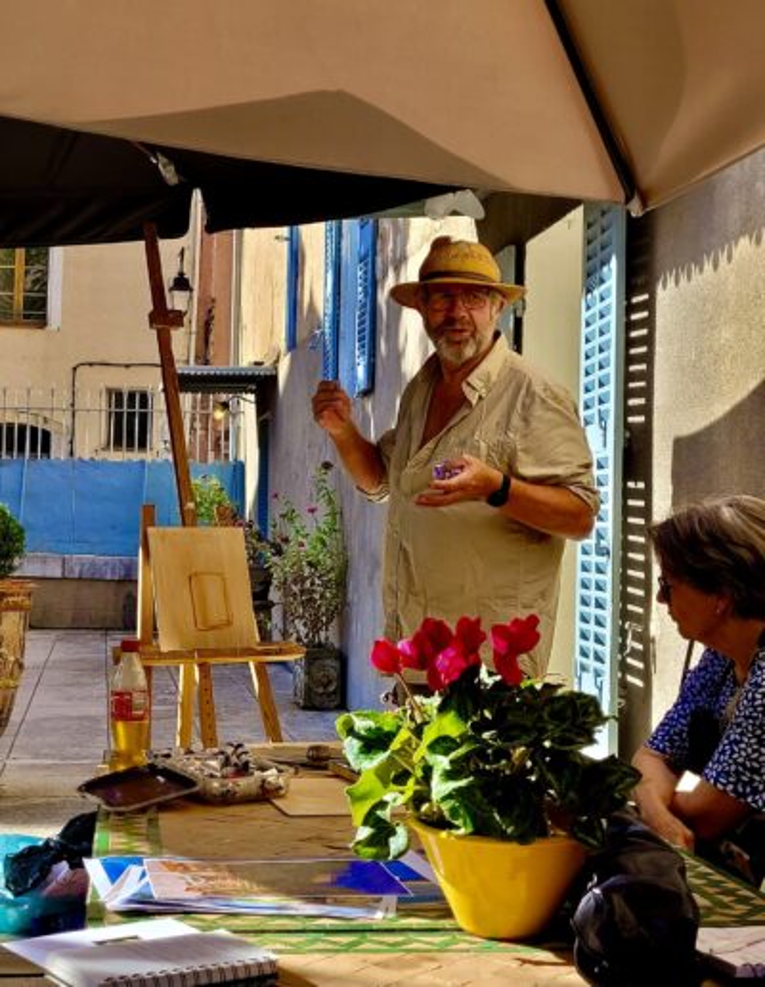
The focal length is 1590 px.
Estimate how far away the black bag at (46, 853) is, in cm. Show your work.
Edge pixels: (5, 855), (91, 854)
True size ~ 19.3 cm
Size in the image = sqrt((91 - 5)**2 + (855 - 854)**2) = 86 px
Depth = focal length * true size / size in the image = 1590 * 19.3 / 86 = 356.8 cm
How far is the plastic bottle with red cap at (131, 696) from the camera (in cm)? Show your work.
Edge pixels: (129, 639), (129, 767)
True size ~ 27.0 cm
Size in the image = 767 - 639 = 128 px
Depth = focal length * true size / size in the image = 1590 * 27.0 / 128 = 335.4 cm
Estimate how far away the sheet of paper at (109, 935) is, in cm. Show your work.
Edge pixels: (18, 956), (194, 928)
True size ~ 22.2 cm
Size in the image = sqrt((194 - 18)**2 + (956 - 928)**2) = 178 px
Depth = focal length * true size / size in the image = 1590 * 22.2 / 178 = 198.3 cm
